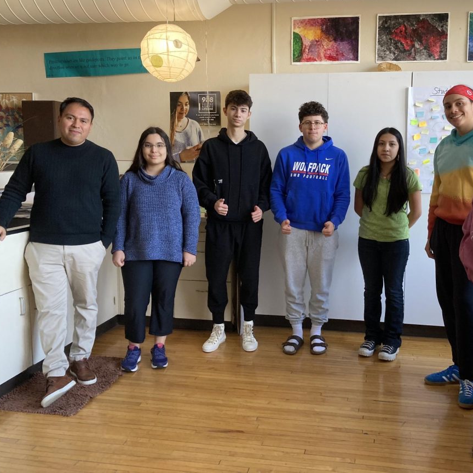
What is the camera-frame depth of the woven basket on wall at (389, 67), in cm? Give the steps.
Opposite edges: (377, 67), (400, 67)
True span across the view ≈ 16.5 cm
Apparent span = 400 - 377 = 23 px
Focal length ≈ 490 px
Distance from the camera = focal length * true span / apparent span = 490 * 16.5 / 23 = 351.5 cm
